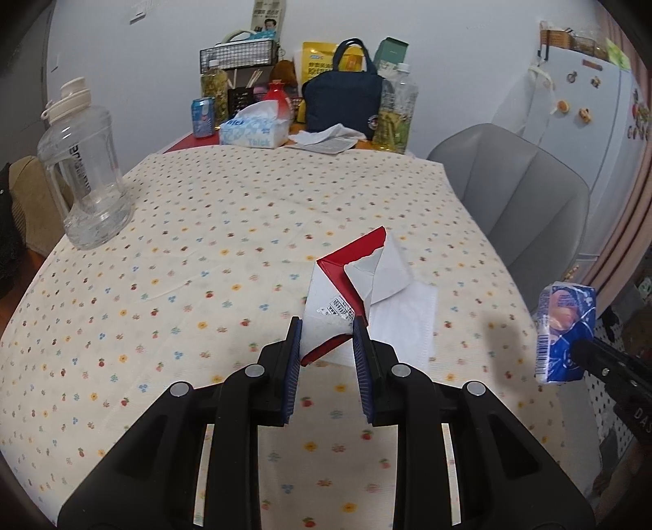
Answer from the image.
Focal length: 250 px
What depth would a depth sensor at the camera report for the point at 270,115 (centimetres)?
around 46.4 centimeters
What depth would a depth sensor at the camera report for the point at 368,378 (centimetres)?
around 8.0 centimeters
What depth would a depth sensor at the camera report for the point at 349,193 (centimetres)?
around 35.9 centimeters
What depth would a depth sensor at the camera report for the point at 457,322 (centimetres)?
around 20.7 centimeters
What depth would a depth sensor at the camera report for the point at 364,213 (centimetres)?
around 32.5 centimeters
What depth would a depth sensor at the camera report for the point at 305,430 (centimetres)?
around 13.4 centimeters
